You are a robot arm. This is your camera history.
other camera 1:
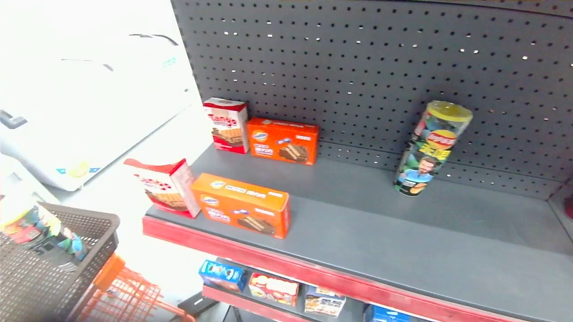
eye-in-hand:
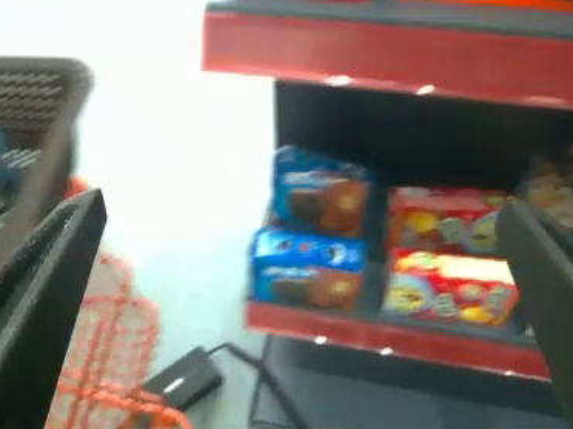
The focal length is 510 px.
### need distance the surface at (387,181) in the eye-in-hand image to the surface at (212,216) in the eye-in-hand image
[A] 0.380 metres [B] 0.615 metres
B

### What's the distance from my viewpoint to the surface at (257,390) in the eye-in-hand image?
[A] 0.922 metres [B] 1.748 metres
A

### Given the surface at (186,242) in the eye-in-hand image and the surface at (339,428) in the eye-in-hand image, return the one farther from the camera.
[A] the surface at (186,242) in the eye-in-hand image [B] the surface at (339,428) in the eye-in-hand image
A

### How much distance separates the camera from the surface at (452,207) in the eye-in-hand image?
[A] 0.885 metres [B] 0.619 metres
B

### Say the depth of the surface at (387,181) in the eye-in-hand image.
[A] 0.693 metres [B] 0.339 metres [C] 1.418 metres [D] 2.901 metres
A

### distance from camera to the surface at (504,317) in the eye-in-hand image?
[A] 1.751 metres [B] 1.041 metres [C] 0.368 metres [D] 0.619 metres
D

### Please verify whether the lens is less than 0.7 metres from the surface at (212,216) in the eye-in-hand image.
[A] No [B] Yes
A

